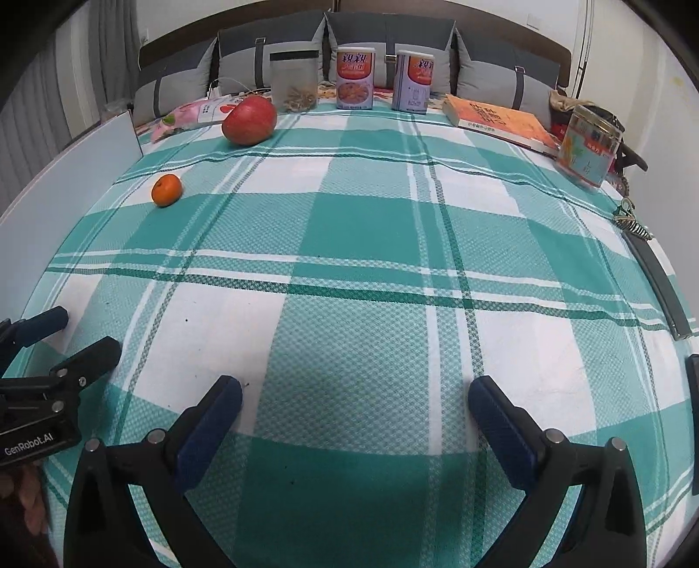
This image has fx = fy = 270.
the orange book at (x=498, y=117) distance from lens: 350 millimeters
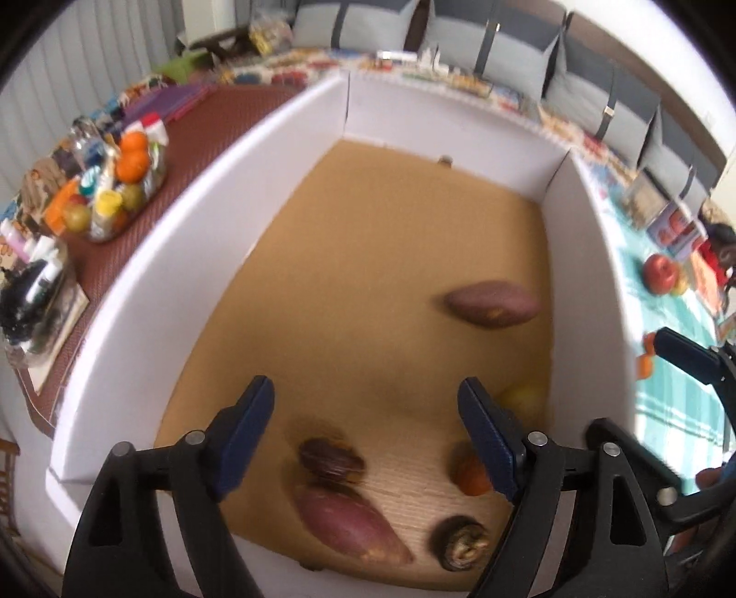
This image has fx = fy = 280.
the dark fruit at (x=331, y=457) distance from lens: 156 millimeters
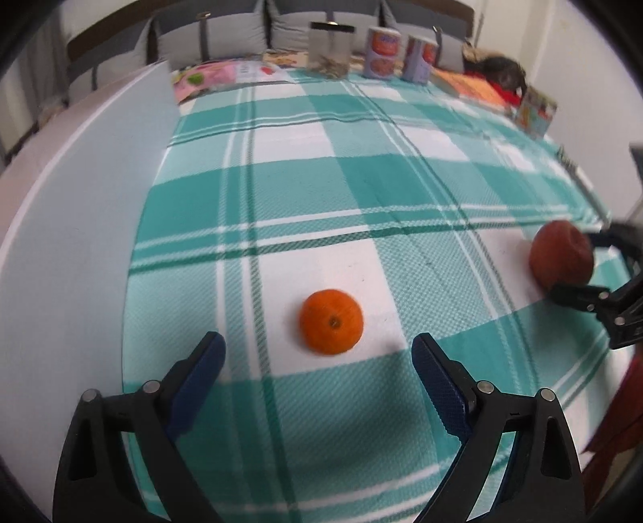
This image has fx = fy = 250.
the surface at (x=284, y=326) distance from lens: 132 millimeters
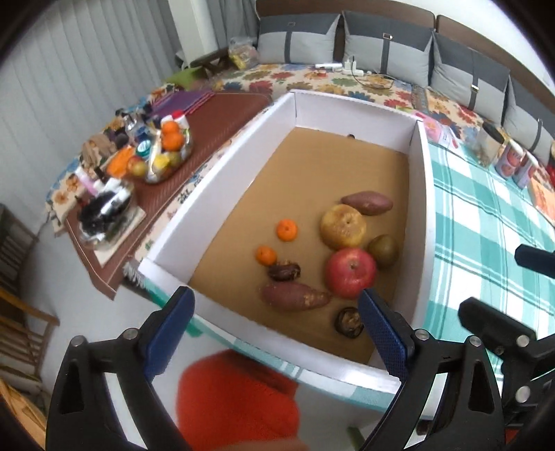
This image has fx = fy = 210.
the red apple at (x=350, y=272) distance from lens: 242 millimeters
